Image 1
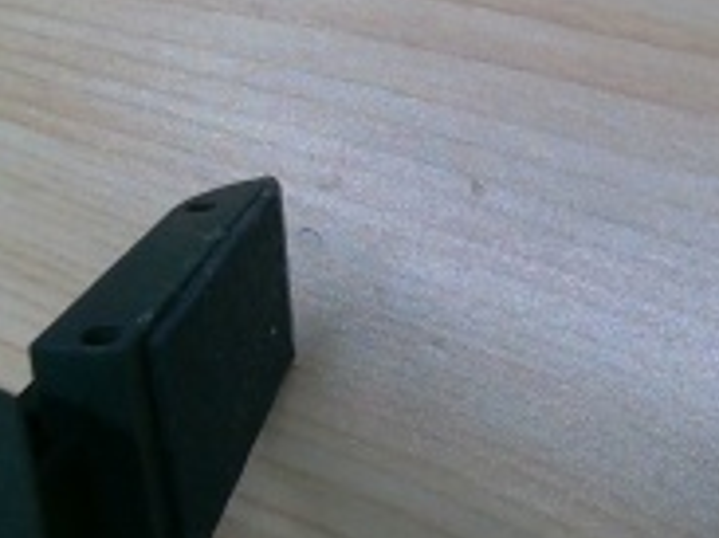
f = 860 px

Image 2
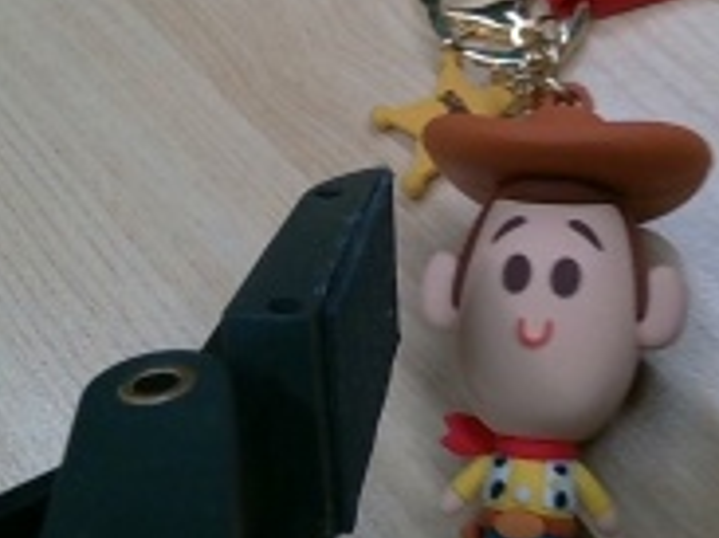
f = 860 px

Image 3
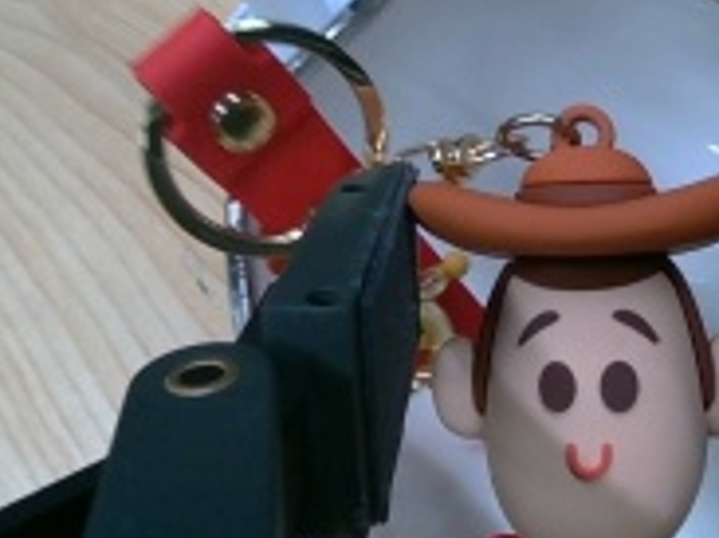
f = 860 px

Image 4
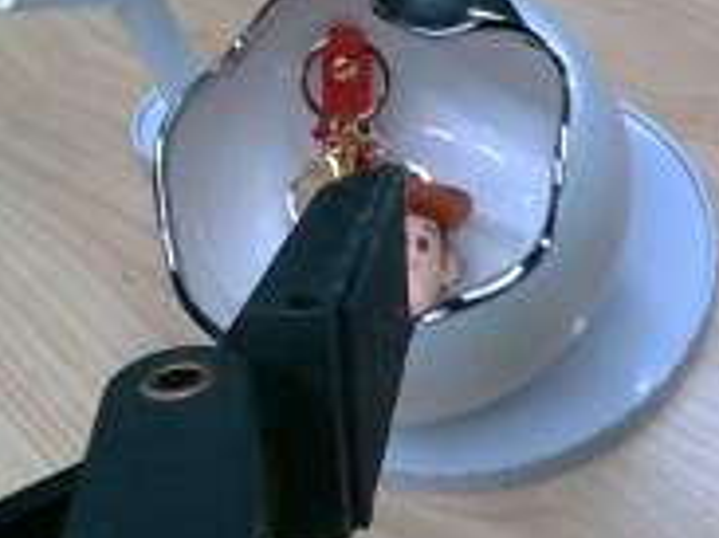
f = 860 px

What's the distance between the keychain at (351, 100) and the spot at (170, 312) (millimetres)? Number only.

108

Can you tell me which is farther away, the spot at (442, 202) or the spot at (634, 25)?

spot at (634, 25)

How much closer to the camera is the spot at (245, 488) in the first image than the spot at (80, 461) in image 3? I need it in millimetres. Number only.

132

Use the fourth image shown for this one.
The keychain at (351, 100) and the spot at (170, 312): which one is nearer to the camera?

keychain at (351, 100)

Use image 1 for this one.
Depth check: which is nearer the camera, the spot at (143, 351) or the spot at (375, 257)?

spot at (143, 351)

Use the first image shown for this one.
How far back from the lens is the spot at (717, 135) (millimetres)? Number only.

111

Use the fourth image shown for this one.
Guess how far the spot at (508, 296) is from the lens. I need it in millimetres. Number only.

194

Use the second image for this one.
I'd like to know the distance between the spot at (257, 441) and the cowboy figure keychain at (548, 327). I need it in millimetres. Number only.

42

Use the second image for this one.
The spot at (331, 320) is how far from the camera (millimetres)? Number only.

76

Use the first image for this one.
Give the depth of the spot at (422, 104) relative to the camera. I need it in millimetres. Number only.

120

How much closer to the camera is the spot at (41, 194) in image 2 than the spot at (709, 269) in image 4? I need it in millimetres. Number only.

100

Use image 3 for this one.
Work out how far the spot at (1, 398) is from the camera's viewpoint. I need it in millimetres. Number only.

252

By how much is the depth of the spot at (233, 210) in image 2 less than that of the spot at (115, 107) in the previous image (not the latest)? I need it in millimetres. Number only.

137

